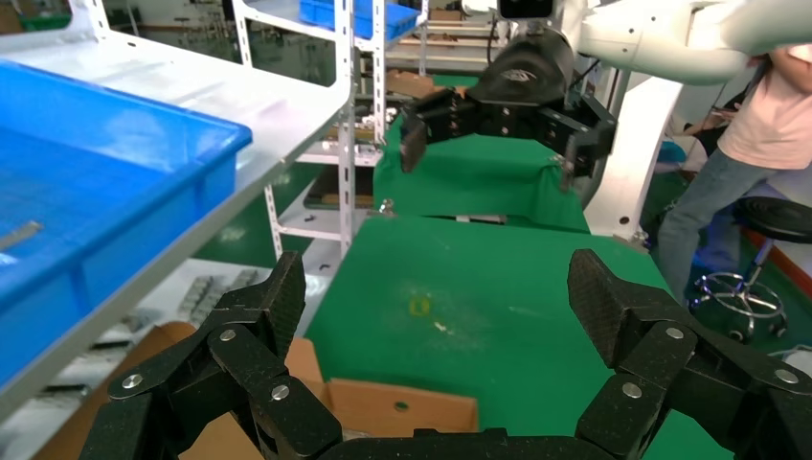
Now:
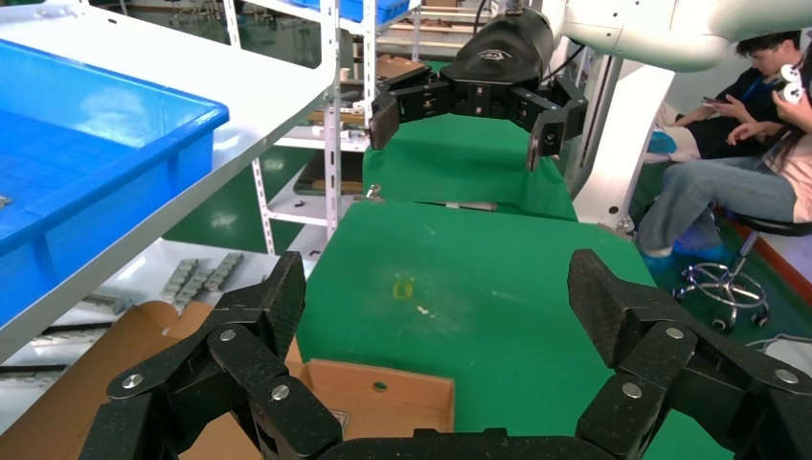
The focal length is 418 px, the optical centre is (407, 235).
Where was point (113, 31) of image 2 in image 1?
[133, 54]
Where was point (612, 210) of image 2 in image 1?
[623, 220]
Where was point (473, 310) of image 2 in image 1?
[491, 326]
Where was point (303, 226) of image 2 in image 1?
[312, 240]
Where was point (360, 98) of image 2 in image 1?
[369, 112]
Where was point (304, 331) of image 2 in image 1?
[323, 349]
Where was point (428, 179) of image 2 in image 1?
[439, 193]
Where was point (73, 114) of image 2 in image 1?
[98, 138]
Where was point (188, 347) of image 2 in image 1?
on the gripper
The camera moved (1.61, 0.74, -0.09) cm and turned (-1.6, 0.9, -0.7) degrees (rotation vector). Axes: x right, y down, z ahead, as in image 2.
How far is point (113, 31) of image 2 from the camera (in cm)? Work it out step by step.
Match in image 1: (133, 54)
Lens distortion: small
Without the rotation = (133, 54) rotated by (1.6, -0.9, 0.7) degrees = (122, 34)
Shift in x = 122 - 113 = 9 px, too small to triangulate
Depth by eye ≈ 69.1 cm
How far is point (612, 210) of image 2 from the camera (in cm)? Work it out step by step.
Match in image 1: (623, 220)
Lens distortion: small
Without the rotation = (623, 220) rotated by (1.6, -0.9, 0.7) degrees = (615, 211)
Shift in x = 615 - 612 = 3 px, too small to triangulate
Depth by eye ≈ 194.0 cm
